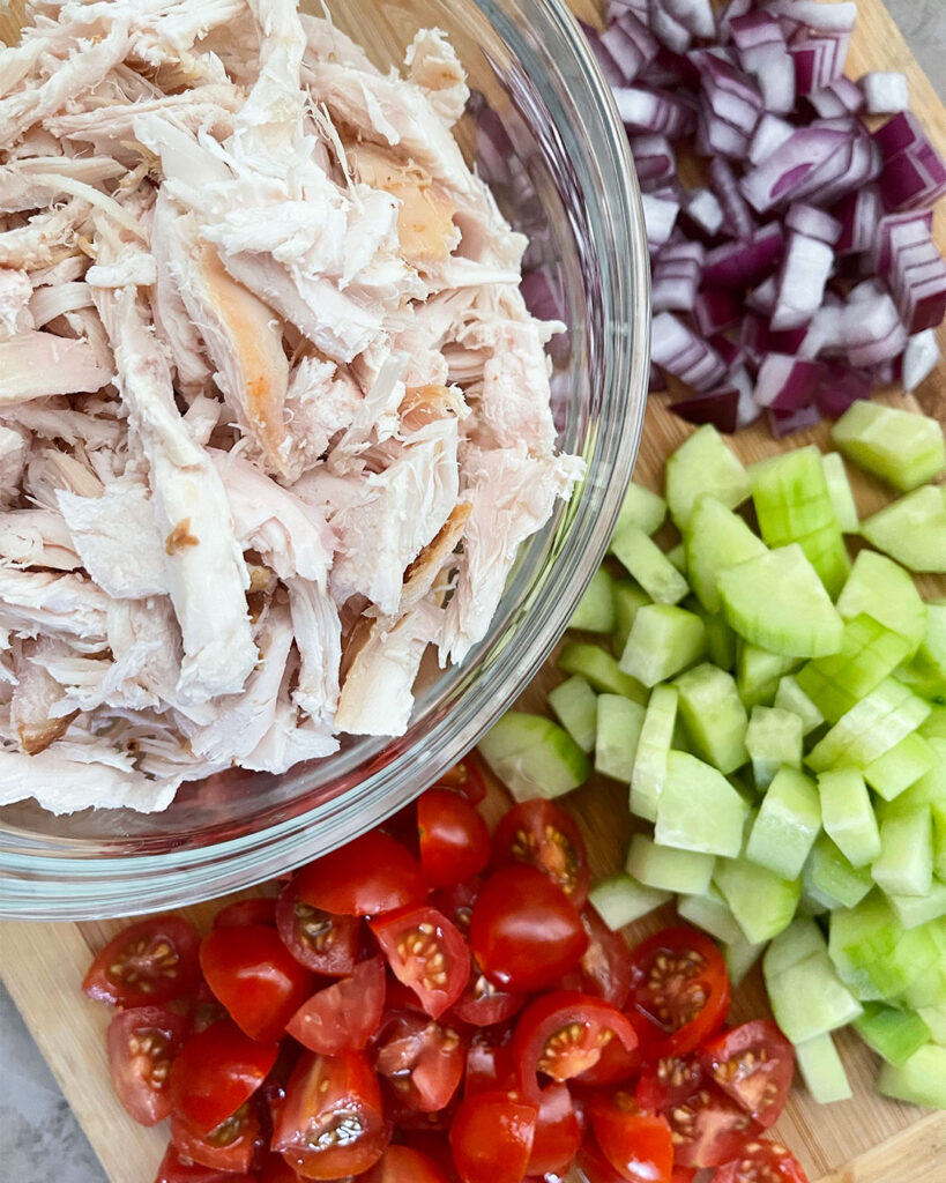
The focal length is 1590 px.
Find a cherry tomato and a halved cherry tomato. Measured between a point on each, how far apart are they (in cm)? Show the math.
Cherry tomato: pixel (680, 988), depth ≈ 30.7 cm
Halved cherry tomato: pixel (363, 878), depth ≈ 29.4 cm
Gap in the image plane ≈ 6.5 cm
Depth gap = 30.7 - 29.4 = 1.3 cm
Distance = √(gap in the image plane² + depth gap²) = √(6.5² + 1.3²) = 6.6 cm
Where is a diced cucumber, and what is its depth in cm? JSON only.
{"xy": [653, 752], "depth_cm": 29.8}
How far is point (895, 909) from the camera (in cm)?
30.2
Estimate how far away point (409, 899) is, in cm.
29.7
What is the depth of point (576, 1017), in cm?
29.8
